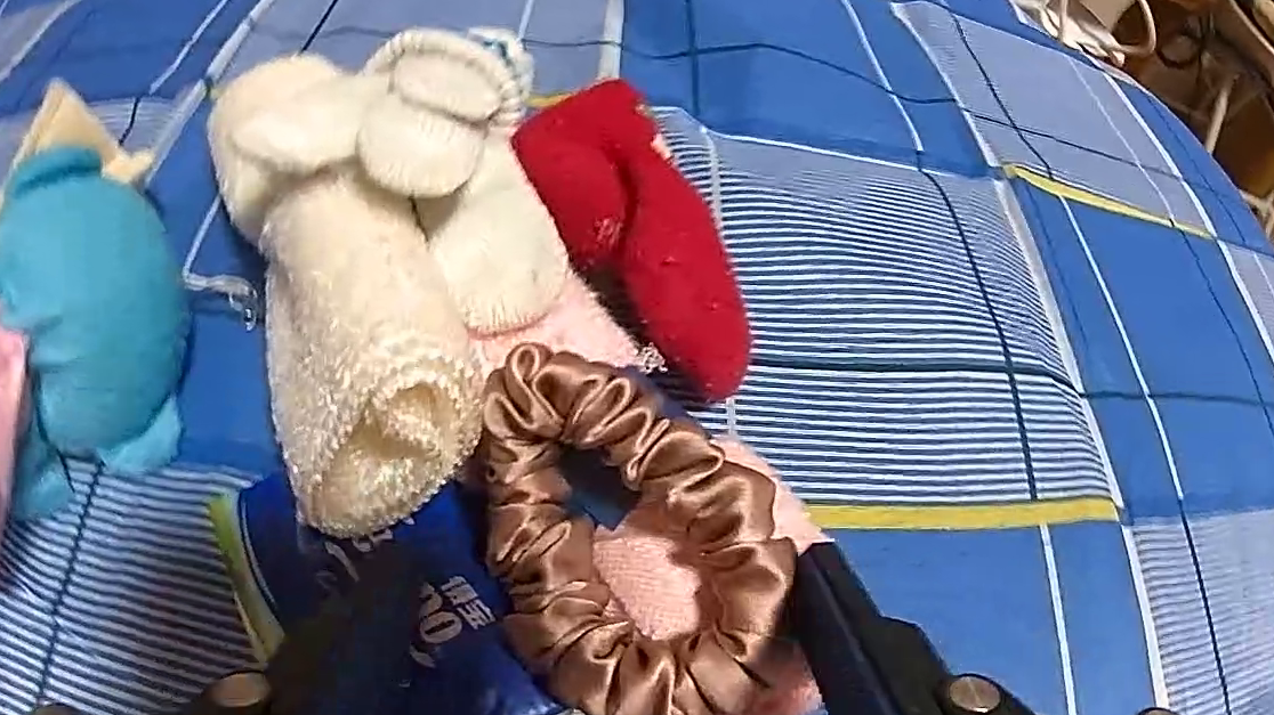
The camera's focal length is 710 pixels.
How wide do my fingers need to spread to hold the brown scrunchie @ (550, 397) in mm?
~55 mm
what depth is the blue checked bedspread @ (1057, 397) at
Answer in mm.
~201 mm
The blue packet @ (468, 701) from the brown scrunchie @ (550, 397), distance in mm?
~58 mm
